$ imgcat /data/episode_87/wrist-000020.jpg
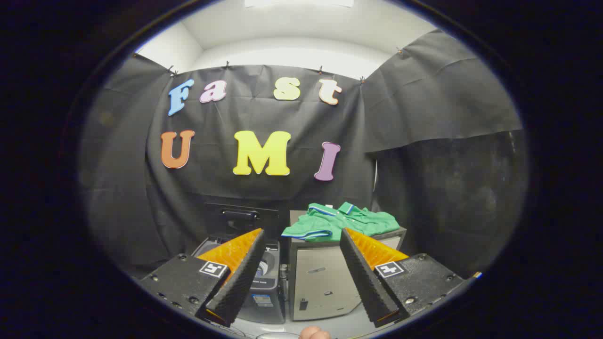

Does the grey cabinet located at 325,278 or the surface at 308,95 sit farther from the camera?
surface at 308,95

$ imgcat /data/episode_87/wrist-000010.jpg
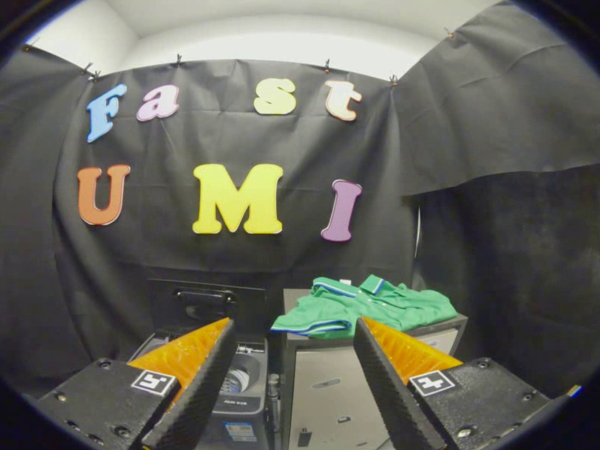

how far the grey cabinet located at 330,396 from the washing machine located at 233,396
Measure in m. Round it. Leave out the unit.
0.26

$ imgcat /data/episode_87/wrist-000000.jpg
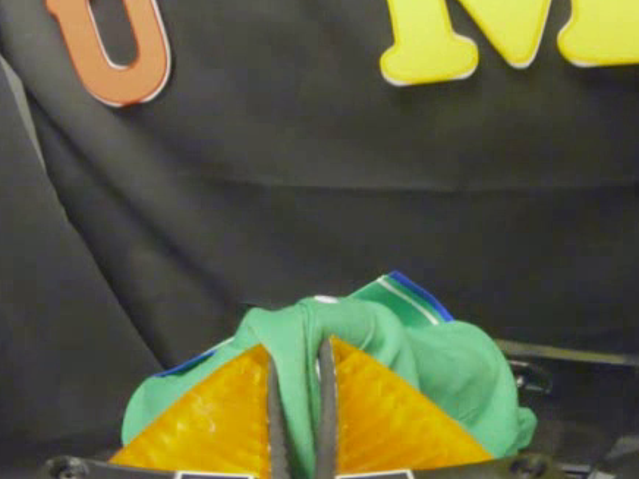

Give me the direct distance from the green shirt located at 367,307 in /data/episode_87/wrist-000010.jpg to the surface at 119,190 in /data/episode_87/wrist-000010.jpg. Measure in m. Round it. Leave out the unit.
1.10

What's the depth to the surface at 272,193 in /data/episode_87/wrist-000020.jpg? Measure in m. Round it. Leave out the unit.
0.96

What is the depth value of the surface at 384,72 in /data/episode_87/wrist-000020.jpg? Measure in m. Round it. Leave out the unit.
0.78

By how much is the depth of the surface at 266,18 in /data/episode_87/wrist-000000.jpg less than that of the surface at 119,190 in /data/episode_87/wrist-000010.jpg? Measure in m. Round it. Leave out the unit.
0.28

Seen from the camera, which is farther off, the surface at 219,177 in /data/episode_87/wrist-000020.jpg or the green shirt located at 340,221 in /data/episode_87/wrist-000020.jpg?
surface at 219,177 in /data/episode_87/wrist-000020.jpg

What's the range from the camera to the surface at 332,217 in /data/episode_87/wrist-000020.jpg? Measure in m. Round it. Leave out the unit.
0.55

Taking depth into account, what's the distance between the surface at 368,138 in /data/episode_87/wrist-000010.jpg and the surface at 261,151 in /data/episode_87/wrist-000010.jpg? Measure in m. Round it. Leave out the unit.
0.51

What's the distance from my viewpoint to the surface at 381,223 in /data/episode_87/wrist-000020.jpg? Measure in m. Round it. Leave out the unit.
0.46

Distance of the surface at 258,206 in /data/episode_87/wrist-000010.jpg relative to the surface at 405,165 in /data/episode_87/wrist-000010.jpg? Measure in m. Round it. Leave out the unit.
0.72

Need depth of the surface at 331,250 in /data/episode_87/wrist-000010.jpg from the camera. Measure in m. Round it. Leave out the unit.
1.03

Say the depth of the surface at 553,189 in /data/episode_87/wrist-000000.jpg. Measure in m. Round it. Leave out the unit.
0.55

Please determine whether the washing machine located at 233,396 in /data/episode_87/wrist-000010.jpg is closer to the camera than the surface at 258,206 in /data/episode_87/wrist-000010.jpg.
yes

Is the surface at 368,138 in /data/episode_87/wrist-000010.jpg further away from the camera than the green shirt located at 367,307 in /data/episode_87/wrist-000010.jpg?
yes

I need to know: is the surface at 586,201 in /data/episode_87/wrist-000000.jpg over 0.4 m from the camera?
yes

